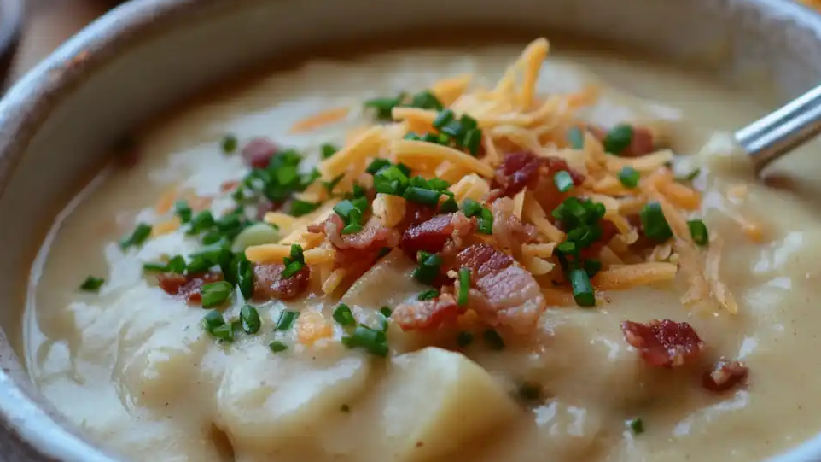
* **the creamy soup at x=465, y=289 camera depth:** 10 inches
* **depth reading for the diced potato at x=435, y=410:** 10 inches
